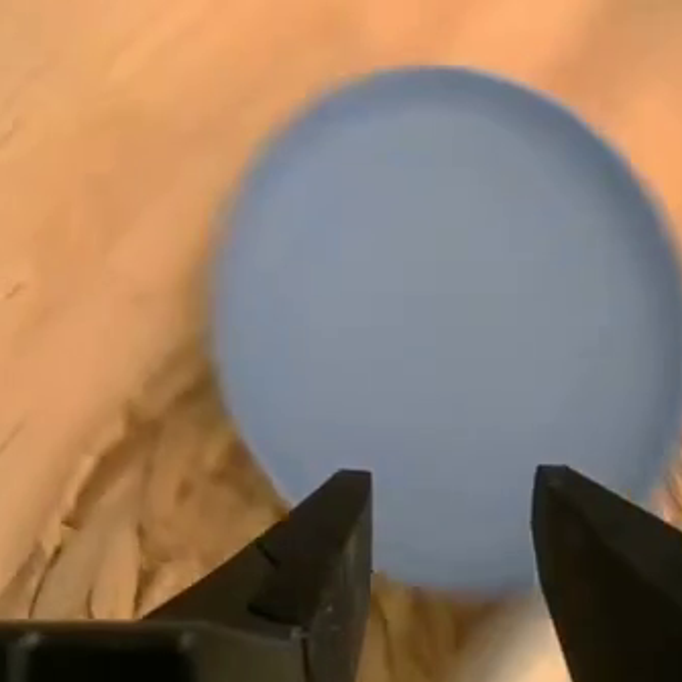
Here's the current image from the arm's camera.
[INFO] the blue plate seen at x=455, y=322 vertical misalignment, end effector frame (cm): down 2.1
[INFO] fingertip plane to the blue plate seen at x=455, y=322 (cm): 16.3
